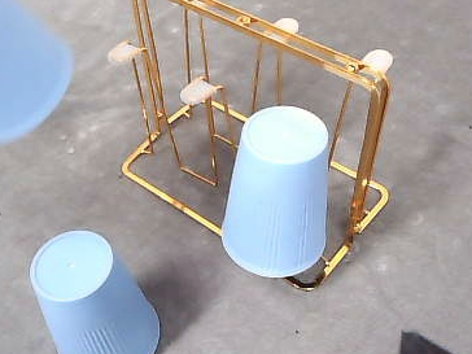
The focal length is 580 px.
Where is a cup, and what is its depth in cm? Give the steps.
Position in the image: (275, 212)
Edges: (271, 277), (281, 107)
Span in pixels = sqrt((281 - 271)^2 + (277 - 107)^2) = 170 px
Actual span ≈ 12.3 cm
Depth = focal length * actual span / span in pixels = 580 * 12.3 / 170 = 42.0 cm
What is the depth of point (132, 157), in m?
0.585
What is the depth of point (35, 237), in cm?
54.0
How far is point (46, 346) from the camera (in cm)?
47.2
